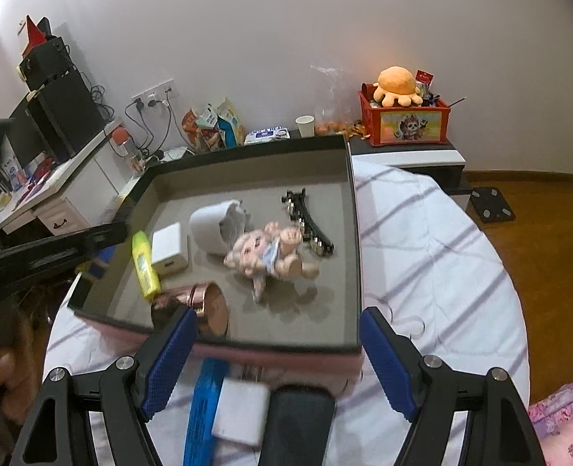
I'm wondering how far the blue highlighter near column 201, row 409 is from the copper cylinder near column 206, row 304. ~8.5 centimetres
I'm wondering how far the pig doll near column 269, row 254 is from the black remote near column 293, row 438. ~14.1 centimetres
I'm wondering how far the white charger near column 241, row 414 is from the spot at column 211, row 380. ~3.7 centimetres
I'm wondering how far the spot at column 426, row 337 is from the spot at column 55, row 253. ~25.1 centimetres
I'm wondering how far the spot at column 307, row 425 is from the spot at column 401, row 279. ~14.2 centimetres
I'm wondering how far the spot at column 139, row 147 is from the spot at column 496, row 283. ~145.7 centimetres
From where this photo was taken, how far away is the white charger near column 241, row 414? ~14.8 centimetres
